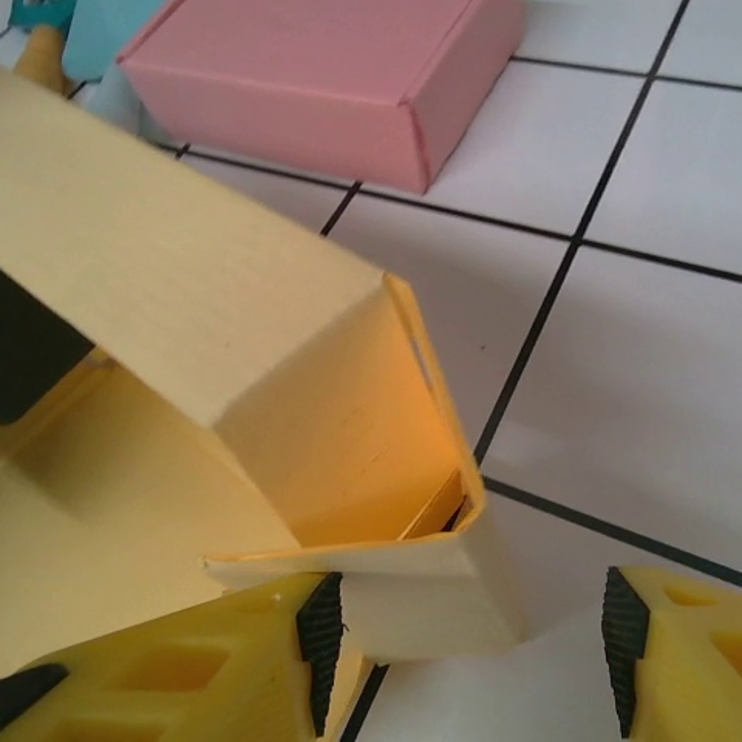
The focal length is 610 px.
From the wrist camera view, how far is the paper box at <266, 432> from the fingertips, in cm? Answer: The Euclidean distance from the gripper fingertips to the paper box at <266, 432> is 4.1 cm.
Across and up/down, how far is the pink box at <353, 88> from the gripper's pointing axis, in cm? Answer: Aligning the claw with the pink box at <353, 88> in the gripper's frame takes 4.2 cm left and 6.8 cm up.
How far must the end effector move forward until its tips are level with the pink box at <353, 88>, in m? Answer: For the fingertips to be even with the pink box at <353, 88>, the arm must advance 0.186 m.
